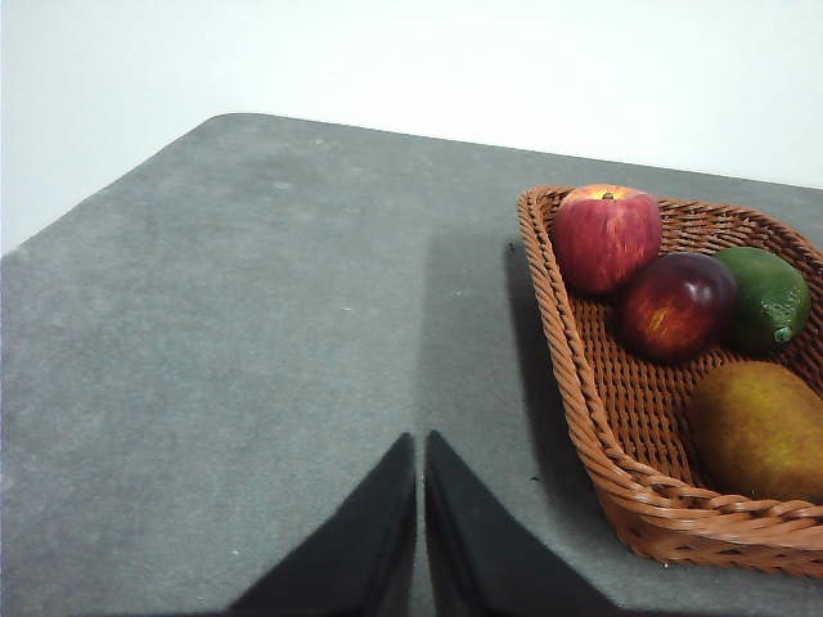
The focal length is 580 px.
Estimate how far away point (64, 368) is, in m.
0.30
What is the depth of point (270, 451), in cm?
26.5
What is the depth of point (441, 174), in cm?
60.3
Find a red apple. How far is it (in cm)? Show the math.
Position in the image: (607, 228)
Edge pixels: (606, 185), (606, 292)
Apparent size = 292 - 185 = 107 px
Real size ≈ 7.1 cm
Depth = focal length · real size / apparent size = 580 · 7.1 / 107 = 38.5 cm
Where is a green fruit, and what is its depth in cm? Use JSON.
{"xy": [773, 309], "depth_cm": 33.1}
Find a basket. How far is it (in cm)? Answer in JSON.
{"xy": [624, 401], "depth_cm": 31.0}
